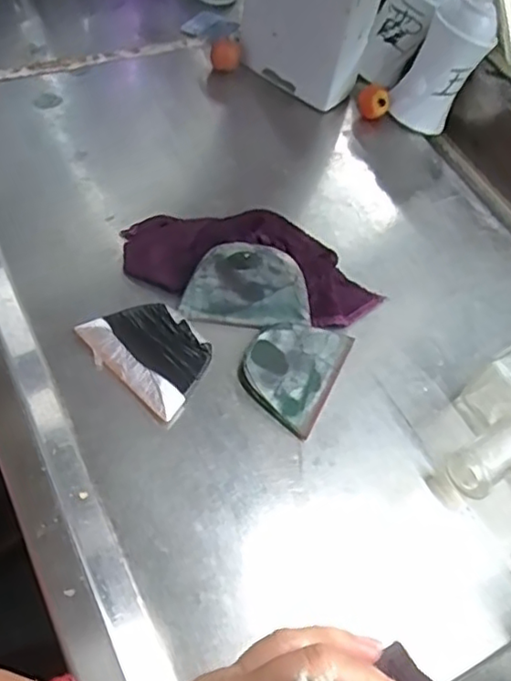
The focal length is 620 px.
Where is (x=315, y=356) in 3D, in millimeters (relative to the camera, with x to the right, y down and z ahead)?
(39, 11, 408)

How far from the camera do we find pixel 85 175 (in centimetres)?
48.8

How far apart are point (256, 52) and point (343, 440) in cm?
38.1

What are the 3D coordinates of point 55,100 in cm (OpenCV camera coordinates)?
(-17.1, -20.3, 53.2)

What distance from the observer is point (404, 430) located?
0.394 m

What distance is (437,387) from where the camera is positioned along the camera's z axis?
41.9 centimetres

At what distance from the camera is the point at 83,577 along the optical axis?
1.013ft

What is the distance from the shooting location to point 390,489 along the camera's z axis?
37.2cm

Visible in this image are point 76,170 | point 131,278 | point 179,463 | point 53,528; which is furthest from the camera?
point 76,170

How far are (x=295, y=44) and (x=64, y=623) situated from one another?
490 mm

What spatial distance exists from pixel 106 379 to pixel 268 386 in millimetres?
103

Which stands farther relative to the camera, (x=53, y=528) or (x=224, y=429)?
(x=224, y=429)

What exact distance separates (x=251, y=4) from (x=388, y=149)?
17.4 centimetres

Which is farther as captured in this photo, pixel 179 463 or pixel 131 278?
pixel 131 278

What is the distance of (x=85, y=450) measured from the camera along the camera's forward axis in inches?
14.04

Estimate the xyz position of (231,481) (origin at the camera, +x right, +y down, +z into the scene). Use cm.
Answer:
(-1.4, 8.2, 35.3)

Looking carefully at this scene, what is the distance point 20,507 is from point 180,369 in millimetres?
124

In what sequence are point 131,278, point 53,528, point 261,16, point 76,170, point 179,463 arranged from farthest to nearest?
point 261,16 → point 76,170 → point 131,278 → point 179,463 → point 53,528

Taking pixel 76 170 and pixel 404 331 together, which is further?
pixel 76 170

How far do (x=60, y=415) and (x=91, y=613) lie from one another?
11.8 centimetres

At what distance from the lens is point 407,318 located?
45.1 cm

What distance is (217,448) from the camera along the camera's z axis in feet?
1.194

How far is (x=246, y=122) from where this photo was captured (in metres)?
0.565
